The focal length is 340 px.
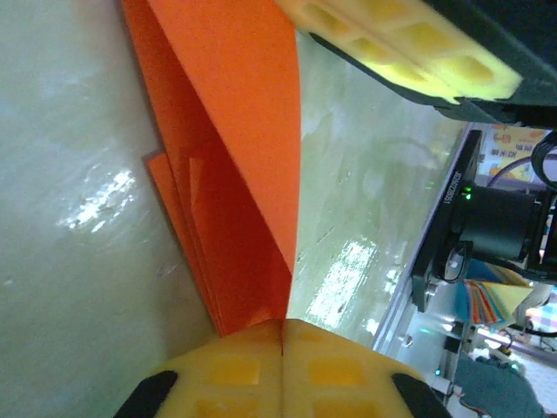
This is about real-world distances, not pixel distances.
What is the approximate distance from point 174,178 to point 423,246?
0.852 ft

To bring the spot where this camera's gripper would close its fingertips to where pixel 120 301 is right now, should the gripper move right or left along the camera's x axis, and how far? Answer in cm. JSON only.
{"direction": "left", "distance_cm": 3.0}

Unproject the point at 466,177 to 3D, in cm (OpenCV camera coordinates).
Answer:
(18.8, -3.2, 34.0)

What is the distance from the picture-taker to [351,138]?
12.5cm

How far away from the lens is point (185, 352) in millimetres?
78

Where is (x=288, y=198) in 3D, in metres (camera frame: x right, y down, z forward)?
(0.002, -0.002, 0.084)

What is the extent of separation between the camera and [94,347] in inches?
2.32

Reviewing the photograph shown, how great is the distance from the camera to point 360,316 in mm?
185

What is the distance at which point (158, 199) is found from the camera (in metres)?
0.06

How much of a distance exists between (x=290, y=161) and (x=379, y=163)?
0.09m

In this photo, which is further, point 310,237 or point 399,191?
point 399,191

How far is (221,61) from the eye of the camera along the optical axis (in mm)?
60

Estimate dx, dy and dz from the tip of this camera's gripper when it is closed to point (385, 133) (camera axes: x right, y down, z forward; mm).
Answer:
(47, -64, 58)

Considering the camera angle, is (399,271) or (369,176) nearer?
(369,176)

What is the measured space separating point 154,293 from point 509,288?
711 millimetres

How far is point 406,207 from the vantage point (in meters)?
0.21

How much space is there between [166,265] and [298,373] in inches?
1.29

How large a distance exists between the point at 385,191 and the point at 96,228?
0.474 feet

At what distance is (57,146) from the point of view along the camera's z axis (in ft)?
0.16

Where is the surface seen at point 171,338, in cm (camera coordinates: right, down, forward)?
(-2.3, 2.8, 7.4)

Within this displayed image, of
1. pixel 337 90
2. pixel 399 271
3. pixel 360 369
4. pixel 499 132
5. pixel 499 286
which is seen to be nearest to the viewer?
pixel 360 369

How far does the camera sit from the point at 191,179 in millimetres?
65

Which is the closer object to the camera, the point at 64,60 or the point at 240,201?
the point at 64,60

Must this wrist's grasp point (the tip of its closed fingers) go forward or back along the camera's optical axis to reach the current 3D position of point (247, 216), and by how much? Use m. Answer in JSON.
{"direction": "back", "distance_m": 0.018}

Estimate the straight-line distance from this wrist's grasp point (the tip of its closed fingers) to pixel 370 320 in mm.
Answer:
124

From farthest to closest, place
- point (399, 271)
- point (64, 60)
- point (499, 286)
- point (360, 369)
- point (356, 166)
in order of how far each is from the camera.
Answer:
point (499, 286) > point (399, 271) > point (356, 166) > point (360, 369) > point (64, 60)

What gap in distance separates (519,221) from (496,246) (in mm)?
27
